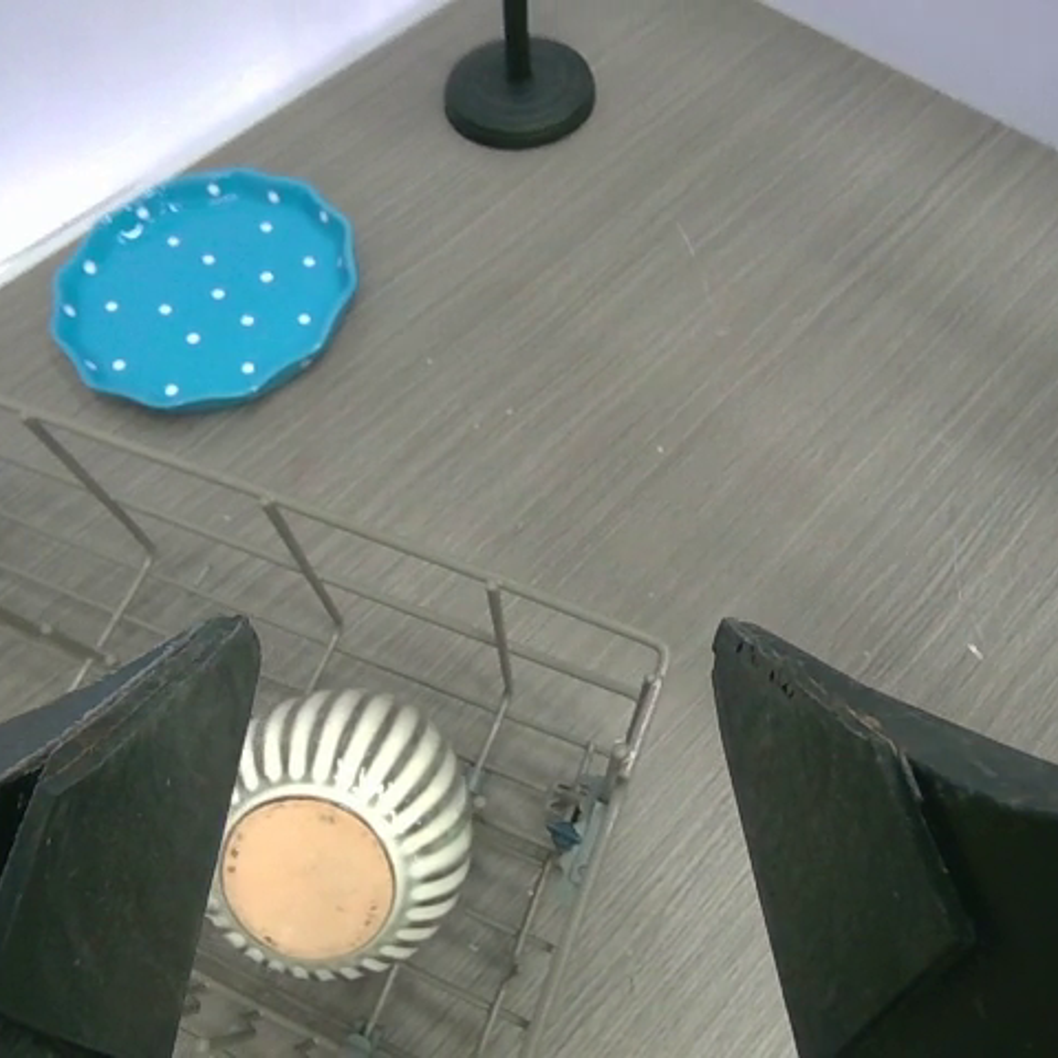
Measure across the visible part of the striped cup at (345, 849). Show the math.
Actual span: about 9.7 cm
Edge pixels: (318, 976), (380, 694)
Apparent span = sqrt((380 - 318)^2 + (976 - 694)^2) = 289 px
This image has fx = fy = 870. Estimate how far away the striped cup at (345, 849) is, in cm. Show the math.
Distance = focal length * actual span / apparent span = 870 * 9.7 / 289 = 29.2 cm
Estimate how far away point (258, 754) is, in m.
0.292
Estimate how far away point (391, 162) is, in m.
0.623
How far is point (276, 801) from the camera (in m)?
0.282
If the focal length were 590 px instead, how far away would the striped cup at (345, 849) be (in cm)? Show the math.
Distance = focal length * actual span / apparent span = 590 * 9.7 / 289 = 19.8 cm
